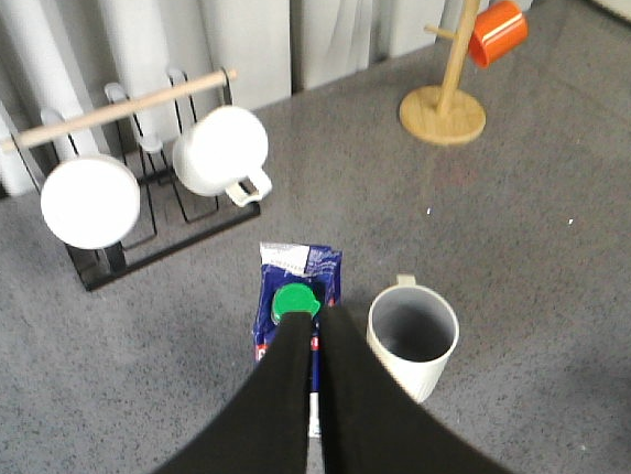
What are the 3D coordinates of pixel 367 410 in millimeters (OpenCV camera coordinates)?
(7, 24, 76)

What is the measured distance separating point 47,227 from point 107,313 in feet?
0.517

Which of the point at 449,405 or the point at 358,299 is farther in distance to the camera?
the point at 358,299

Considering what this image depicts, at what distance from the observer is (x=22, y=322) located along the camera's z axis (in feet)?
1.966

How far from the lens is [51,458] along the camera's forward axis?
0.515 metres

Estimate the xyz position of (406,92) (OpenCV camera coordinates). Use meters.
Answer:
(0.150, -0.237, 0.870)

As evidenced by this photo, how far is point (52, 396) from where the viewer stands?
0.551 meters

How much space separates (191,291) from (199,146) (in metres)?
0.170

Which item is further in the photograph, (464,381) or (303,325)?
(464,381)

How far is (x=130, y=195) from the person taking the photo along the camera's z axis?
0.533m

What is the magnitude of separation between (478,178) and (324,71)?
1.010 feet

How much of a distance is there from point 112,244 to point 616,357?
21.16 inches

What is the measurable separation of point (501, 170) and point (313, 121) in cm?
28.7

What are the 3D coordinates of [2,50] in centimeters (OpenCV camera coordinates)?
(-34.7, -20.8, 60.3)

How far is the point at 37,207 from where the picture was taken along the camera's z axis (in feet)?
2.301

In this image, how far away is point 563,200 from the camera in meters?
0.722

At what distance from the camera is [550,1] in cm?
104.9

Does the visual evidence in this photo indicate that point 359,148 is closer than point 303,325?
No

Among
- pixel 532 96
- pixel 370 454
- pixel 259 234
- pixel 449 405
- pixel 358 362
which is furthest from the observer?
pixel 532 96

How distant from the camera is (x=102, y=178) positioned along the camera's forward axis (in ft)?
1.713

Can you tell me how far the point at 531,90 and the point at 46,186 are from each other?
72.8 centimetres

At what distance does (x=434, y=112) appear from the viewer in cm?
82.5

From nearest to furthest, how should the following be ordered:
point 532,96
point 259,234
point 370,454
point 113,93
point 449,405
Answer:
point 370,454, point 449,405, point 113,93, point 259,234, point 532,96
